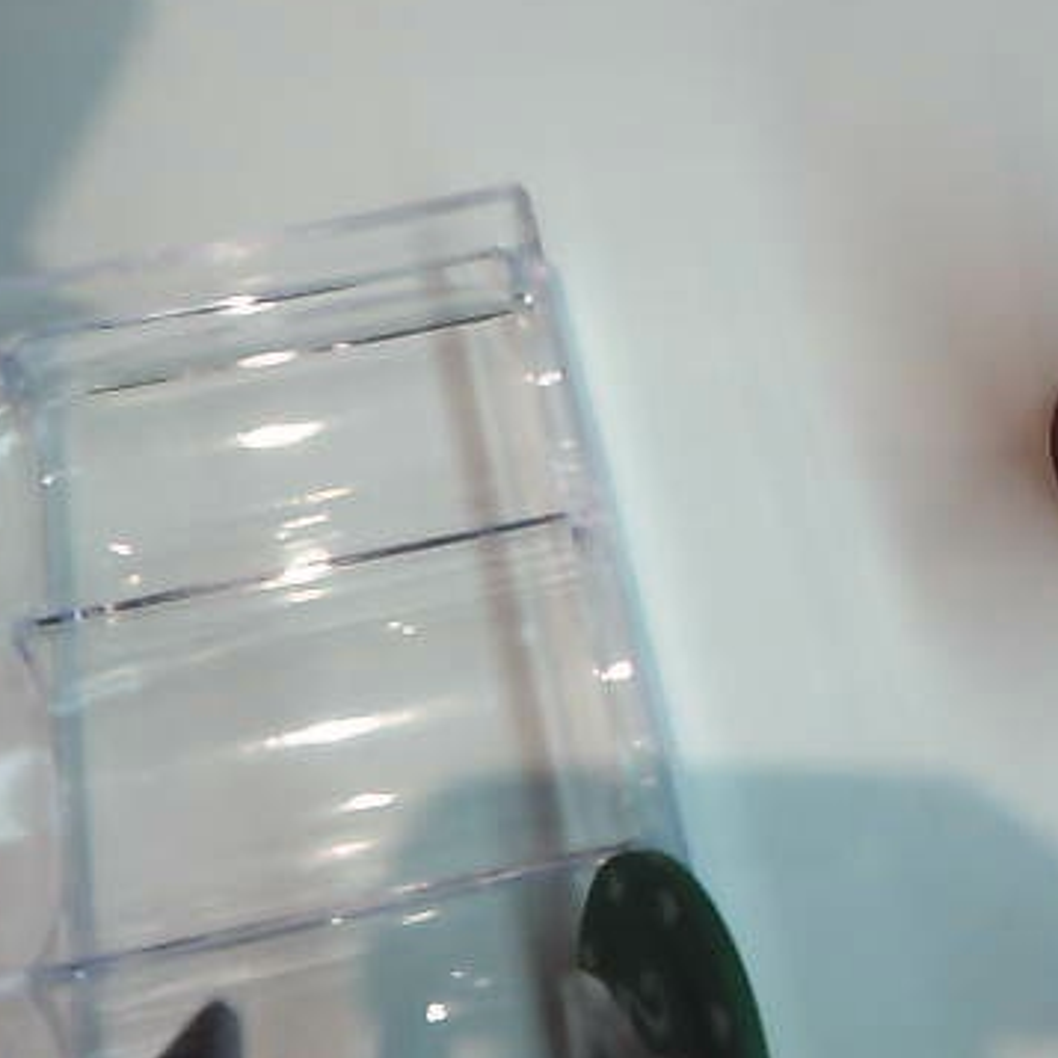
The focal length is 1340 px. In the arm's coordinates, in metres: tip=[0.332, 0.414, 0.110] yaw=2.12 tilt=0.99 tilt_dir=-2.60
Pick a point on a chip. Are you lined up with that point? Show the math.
Chip: at (677, 1012)
Spot straight below the gripper: (460, 1040)
Gap right in the picture ~ 0.022 m
Gap up in the picture ~ 0.002 m
Picture right, in the arm's axes = (cos(yaw), sin(yaw)) = (cos(2.12), sin(2.12)) = (-0.522, 0.853)
Picture up, in the arm's axes = (-sin(yaw), cos(yaw)) = (-0.853, -0.522)
Move = gap right * picture right + gap up * picture up = 0.022 * (-0.522, 0.853) + 0.002 * (-0.853, -0.522) = (-0.013, 0.018) m
Target = tip + move = (0.332, 0.414) + (-0.013, 0.018) = (0.319, 0.432) m
Distance to move = sqrt((-0.013)**2 + 0.018**2) = 0.022 m
Lined up (within 0.02 m)? 0.022 >= 0.02, so no
